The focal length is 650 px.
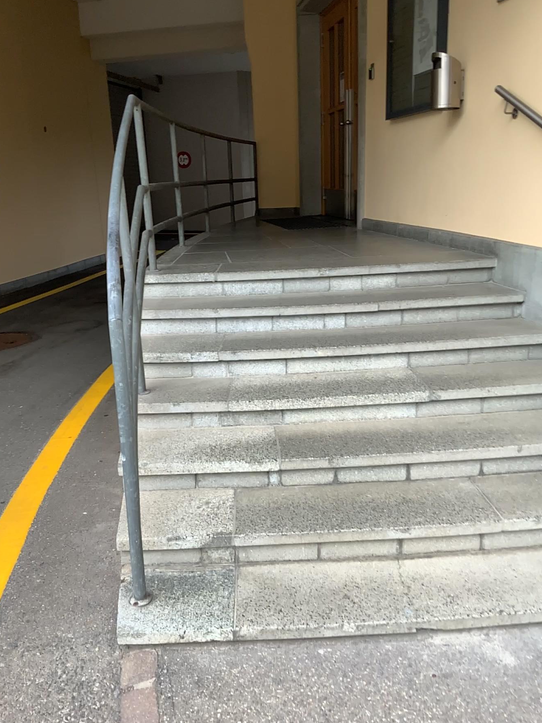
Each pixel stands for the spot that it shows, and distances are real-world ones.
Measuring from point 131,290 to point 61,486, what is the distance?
3.35 feet

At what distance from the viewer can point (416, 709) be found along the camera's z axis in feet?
5.99

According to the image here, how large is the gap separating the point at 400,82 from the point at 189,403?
322 cm

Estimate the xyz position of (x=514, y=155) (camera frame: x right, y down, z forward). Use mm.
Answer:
(1311, -1110, 3521)

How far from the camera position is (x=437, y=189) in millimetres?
4472

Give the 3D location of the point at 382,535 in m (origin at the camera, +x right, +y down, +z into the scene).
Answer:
(0.41, 0.64, 2.38)

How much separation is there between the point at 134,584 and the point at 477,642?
3.68ft

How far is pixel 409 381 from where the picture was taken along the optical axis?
3058mm

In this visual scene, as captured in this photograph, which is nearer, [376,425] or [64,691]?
[64,691]

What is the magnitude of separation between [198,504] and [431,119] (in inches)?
128

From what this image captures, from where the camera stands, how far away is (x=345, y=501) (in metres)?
2.52

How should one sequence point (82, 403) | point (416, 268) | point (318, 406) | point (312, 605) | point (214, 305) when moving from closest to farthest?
point (312, 605)
point (318, 406)
point (214, 305)
point (416, 268)
point (82, 403)

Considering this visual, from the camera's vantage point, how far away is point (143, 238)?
11.4 ft

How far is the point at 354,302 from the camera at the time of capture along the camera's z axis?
355 cm

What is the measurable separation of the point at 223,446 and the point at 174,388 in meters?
0.45

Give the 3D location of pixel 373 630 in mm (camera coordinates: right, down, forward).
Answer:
(326, 856, 2070)

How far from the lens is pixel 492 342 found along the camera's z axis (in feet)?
10.7

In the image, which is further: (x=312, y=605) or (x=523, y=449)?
(x=523, y=449)

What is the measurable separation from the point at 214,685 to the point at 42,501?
4.84 ft

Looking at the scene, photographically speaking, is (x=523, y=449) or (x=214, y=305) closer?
(x=523, y=449)

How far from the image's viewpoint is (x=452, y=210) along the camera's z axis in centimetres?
428

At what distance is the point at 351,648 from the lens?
2.05 meters

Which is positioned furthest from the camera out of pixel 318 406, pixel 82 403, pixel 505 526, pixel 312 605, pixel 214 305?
pixel 82 403
